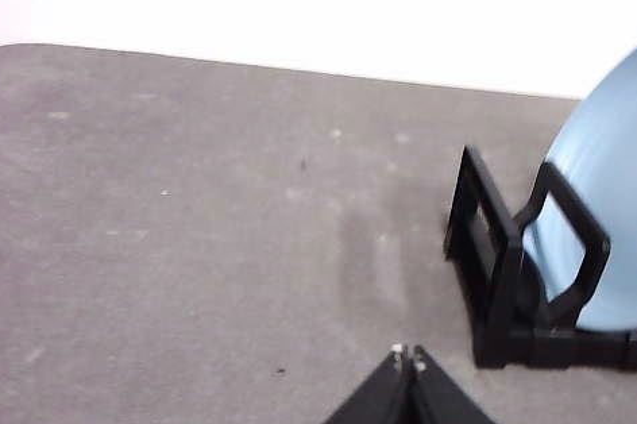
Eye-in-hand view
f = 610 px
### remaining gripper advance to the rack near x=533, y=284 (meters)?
0.213 m

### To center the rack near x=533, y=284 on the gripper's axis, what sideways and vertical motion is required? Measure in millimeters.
Right 74 mm and down 77 mm

